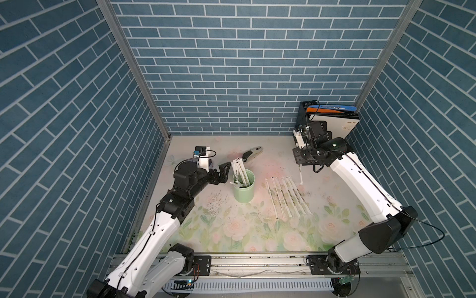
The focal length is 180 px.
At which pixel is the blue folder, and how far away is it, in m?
(343, 109), 0.971 m
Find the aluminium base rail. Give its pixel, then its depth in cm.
(371, 265), 77.3 cm
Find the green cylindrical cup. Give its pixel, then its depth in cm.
(245, 194), 87.4 cm
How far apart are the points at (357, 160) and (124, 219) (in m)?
0.973
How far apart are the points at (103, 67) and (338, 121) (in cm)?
106.6
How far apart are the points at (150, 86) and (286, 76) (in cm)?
73.6
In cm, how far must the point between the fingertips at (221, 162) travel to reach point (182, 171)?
22.3
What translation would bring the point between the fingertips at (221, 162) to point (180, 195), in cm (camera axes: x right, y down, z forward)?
-10.0, 9.0, -18.0
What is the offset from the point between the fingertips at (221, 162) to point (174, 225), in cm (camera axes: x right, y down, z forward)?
-9.1, 15.6, -24.6
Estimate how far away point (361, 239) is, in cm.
49.2
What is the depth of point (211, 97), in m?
1.053
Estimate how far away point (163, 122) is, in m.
1.175
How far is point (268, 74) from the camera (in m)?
0.941
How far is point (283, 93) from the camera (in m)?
1.026
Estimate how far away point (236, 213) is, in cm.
90.2
